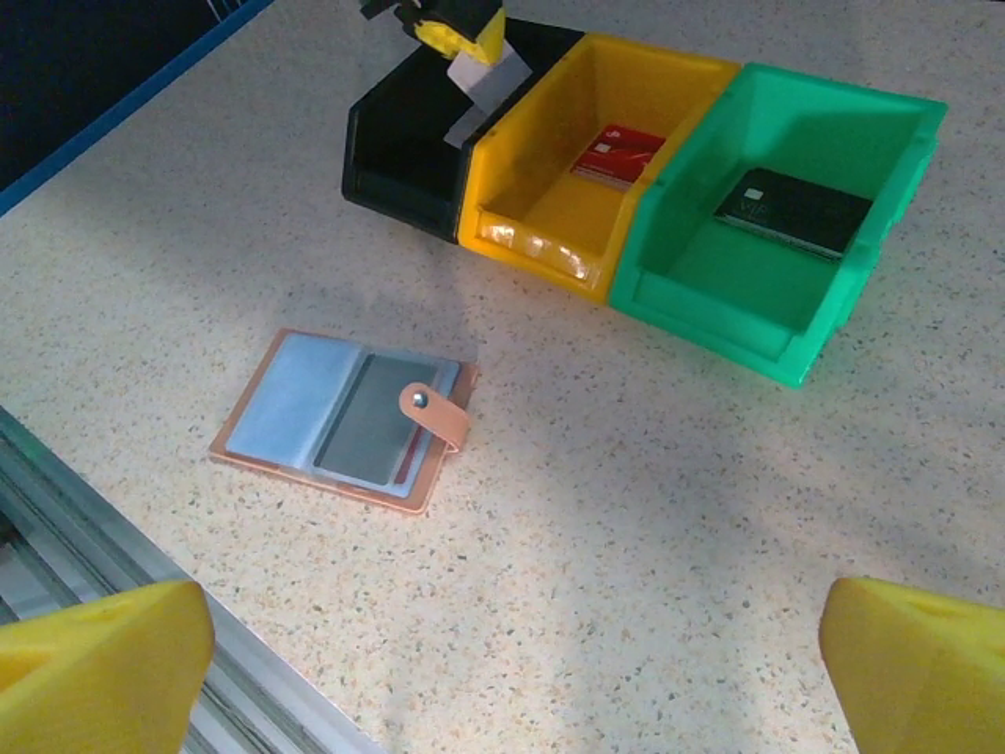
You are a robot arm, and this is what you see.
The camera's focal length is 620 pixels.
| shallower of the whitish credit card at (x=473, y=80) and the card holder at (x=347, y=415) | card holder |
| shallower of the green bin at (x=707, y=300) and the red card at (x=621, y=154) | green bin |
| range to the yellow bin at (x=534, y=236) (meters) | 0.397 |
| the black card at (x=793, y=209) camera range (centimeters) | 41.4 |
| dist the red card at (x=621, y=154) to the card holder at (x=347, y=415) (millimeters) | 284 |
